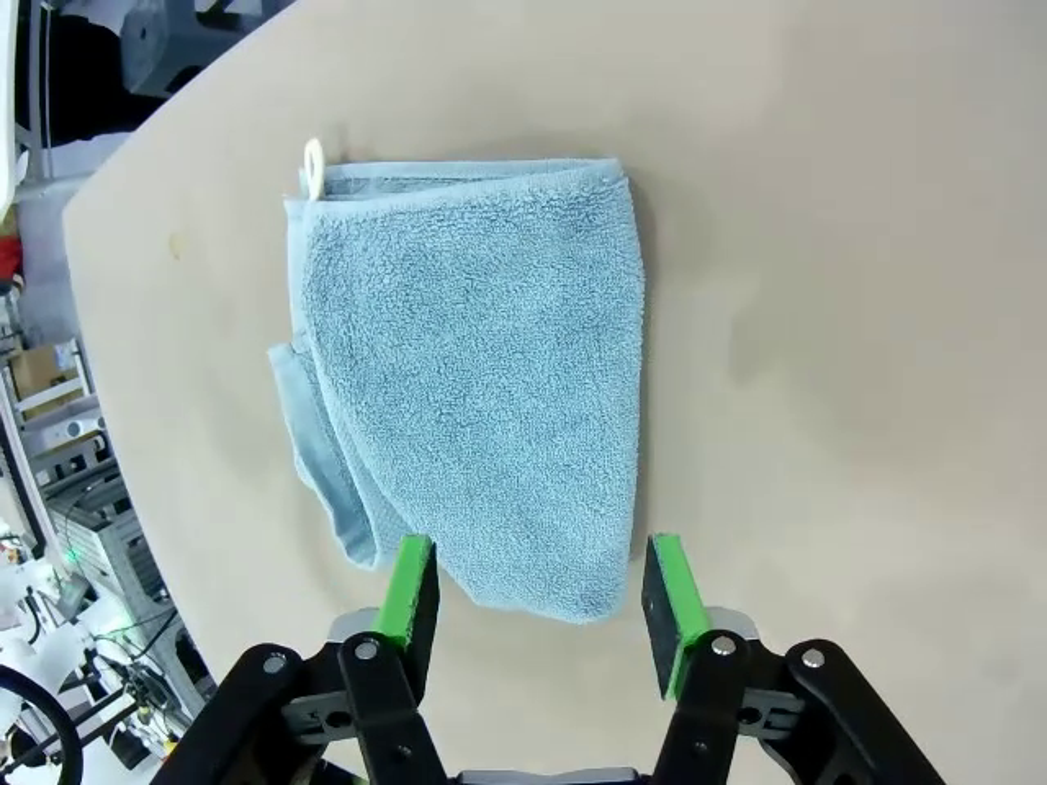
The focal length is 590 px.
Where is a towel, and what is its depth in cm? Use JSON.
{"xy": [455, 372], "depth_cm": 23.0}
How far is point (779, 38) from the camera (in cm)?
15.5
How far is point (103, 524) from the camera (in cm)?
126.3
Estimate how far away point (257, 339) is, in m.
0.330
